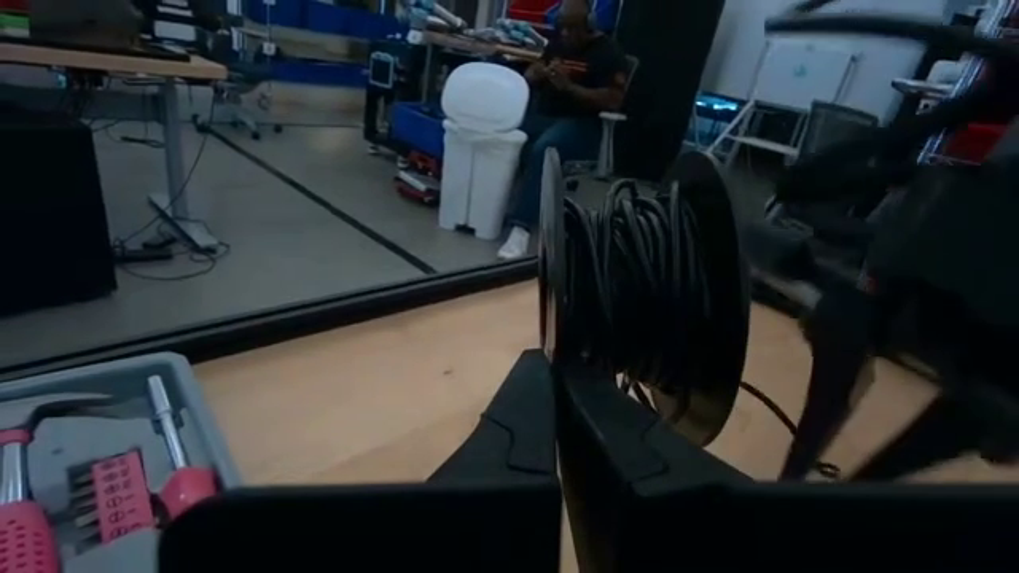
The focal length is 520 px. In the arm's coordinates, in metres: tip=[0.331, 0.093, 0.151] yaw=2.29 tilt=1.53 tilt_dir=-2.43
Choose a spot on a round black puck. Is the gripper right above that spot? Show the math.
Round black puck: pixel (637, 295)
Spot straight below the gripper: below the image
Offset right in the image ≈ 0.015 m
Offset up in the image ≈ 0.016 m
Image right, in the arm's axes = (cos(yaw), sin(yaw)) = (cos(2.29), sin(2.29)) = (-0.659, 0.752)
Image up, in the arm's axes = (-sin(yaw), cos(yaw)) = (-0.752, -0.659)
Move = offset right × image right + offset up × image up = 0.015 × (-0.659, 0.752) + 0.016 × (-0.752, -0.659) = (-0.022, 0.001) m
Goal = tip + move = (0.331, 0.093) + (-0.022, 0.001) = (0.309, 0.094) m
Length of the move = √((-0.022)² + 0.001²) = 0.022 m
Lined up (within 0.02 m)? 0.022 ≥ 0.02, so no
